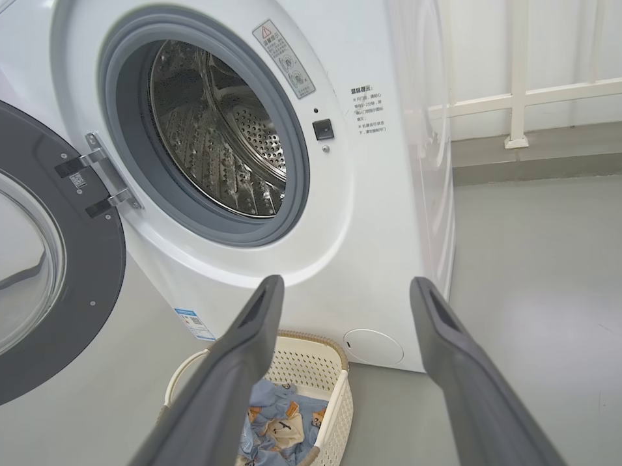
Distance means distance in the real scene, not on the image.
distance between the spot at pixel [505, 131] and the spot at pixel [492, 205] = 0.313m
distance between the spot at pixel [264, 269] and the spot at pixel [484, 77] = 0.884m
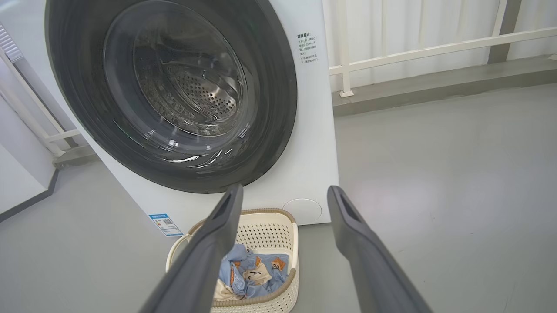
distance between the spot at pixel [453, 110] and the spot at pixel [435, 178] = 0.507m
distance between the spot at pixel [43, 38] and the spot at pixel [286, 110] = 0.450m
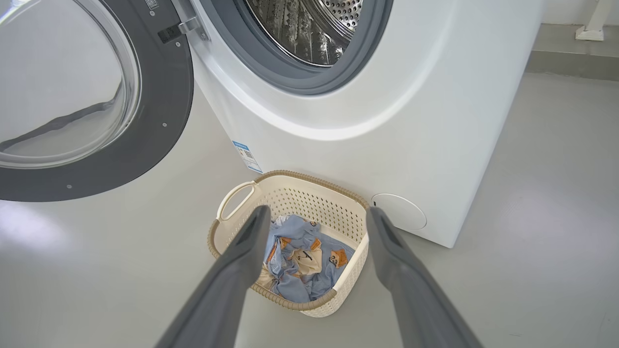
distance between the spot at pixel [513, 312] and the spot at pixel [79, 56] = 0.754m
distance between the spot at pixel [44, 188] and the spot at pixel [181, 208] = 0.302m
